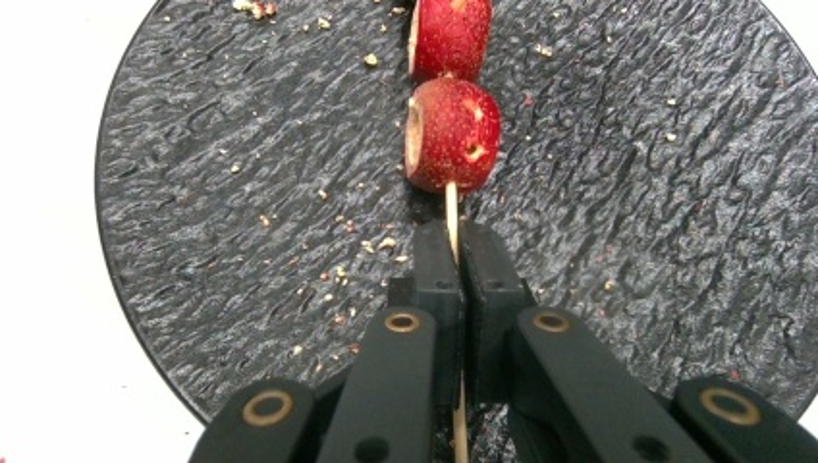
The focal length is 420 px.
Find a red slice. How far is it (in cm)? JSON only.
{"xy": [452, 120], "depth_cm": 9.4}
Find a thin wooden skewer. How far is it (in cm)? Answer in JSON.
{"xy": [458, 419], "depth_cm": 8.2}
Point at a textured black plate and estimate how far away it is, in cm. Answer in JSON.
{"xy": [654, 226], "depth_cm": 12.2}
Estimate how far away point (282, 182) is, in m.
0.119
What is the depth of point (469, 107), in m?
0.095
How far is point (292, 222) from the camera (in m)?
0.115
